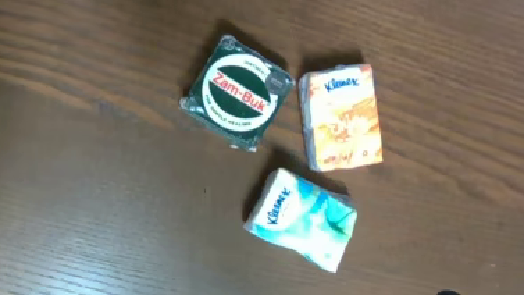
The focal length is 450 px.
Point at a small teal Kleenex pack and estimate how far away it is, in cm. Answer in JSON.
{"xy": [302, 219], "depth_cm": 32.2}
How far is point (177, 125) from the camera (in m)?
0.342
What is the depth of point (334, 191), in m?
0.360
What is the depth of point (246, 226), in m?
0.350
